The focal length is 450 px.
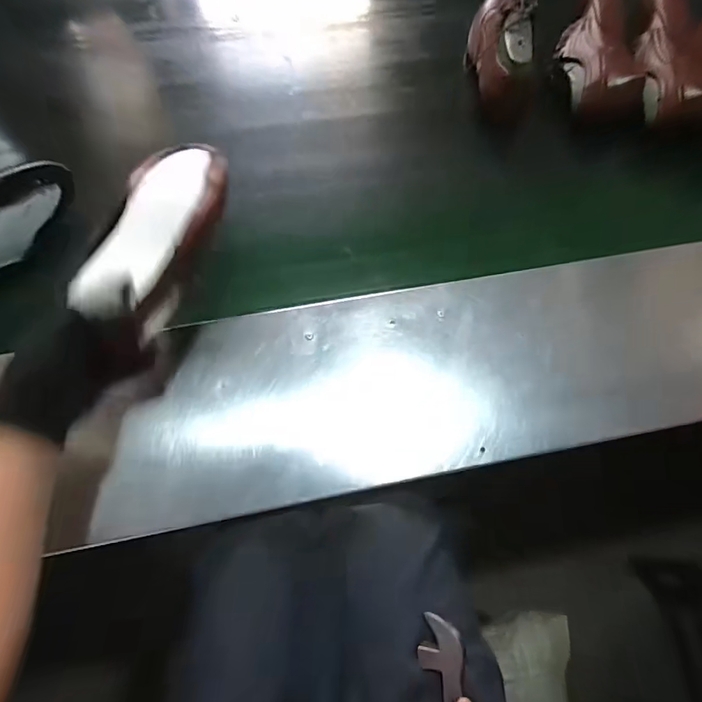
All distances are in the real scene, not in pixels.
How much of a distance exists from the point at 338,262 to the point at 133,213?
26.0 cm

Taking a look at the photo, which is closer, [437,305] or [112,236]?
[112,236]

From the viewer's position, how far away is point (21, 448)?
0.340 m

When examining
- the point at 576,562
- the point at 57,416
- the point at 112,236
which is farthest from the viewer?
the point at 576,562

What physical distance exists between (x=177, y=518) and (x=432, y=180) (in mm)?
548

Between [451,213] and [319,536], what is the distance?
474 millimetres

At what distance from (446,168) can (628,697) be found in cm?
123.8

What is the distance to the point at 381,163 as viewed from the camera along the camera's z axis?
2.149 ft

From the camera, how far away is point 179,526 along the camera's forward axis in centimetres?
44.4

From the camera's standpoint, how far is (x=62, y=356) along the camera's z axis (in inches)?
14.40

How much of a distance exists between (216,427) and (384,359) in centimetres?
19.6

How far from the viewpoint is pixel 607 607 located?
1057mm

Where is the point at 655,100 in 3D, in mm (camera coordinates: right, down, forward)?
(453, -372, 656)

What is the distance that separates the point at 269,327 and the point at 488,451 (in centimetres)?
28.2

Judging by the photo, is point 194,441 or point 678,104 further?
point 678,104

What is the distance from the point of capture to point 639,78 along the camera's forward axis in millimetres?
625

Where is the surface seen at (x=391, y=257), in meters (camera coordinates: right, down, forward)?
(0.057, -0.130, 0.626)

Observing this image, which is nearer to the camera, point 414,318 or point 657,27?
point 414,318

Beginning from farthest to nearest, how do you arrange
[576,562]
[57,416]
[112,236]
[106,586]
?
[576,562] > [106,586] > [112,236] > [57,416]

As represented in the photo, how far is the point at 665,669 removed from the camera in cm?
94.8

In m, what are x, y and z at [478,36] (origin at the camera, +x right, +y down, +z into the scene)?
(0.205, -0.502, 0.722)

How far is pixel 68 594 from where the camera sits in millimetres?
945

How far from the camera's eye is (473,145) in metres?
0.684
